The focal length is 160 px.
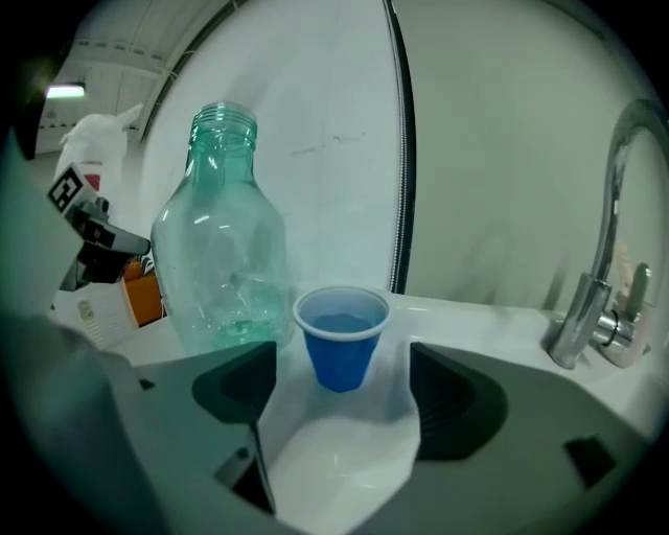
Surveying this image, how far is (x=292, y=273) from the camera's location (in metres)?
0.248

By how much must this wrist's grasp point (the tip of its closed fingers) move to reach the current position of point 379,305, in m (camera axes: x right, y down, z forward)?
(0.040, -0.021, 0.013)

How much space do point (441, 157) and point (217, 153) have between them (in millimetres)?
356

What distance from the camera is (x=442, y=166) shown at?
0.243 metres

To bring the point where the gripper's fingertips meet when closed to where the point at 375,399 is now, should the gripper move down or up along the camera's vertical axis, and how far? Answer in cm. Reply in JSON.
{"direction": "down", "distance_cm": 5.7}

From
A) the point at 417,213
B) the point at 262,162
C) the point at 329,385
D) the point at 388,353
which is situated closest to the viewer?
the point at 329,385

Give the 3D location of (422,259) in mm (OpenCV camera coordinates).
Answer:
(172, -11, 295)

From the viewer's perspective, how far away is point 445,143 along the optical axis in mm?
229

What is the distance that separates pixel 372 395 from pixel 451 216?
0.317 meters

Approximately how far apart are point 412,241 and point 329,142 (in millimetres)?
229

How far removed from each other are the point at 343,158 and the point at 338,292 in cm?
16.8

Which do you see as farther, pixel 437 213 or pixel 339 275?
pixel 437 213

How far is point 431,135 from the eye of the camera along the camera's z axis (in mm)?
234

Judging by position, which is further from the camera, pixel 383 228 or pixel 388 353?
pixel 383 228

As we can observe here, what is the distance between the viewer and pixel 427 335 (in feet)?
0.513

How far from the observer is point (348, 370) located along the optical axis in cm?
10.1

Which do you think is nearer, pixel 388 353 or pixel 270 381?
pixel 270 381

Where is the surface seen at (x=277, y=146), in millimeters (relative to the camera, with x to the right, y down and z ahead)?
(-99, -195, 214)

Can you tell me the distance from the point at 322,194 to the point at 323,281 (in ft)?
0.400

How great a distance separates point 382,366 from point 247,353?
0.124 metres

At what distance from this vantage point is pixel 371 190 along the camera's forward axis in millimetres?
177

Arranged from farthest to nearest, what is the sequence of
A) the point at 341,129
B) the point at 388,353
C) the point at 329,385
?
1. the point at 341,129
2. the point at 388,353
3. the point at 329,385

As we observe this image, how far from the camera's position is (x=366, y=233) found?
190 mm

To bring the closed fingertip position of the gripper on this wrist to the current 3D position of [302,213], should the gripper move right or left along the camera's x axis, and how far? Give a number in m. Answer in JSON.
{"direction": "left", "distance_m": 0.044}

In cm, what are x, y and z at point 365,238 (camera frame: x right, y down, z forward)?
(3.4, -3.3, 19.2)

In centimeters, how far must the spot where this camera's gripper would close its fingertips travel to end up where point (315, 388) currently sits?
5.7

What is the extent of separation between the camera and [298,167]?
0.208m
